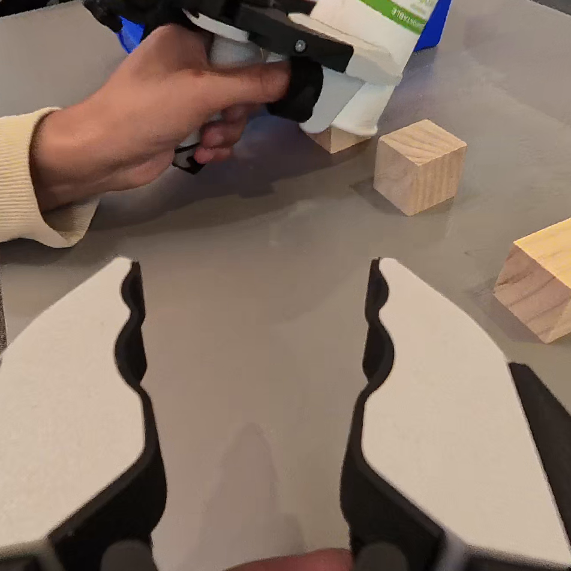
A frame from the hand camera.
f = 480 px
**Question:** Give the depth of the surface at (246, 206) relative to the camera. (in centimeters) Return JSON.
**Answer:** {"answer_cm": 33.7}

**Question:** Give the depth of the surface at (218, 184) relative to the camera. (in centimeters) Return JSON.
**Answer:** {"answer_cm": 35.5}

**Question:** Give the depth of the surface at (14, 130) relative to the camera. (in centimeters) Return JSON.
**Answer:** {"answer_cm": 26.8}

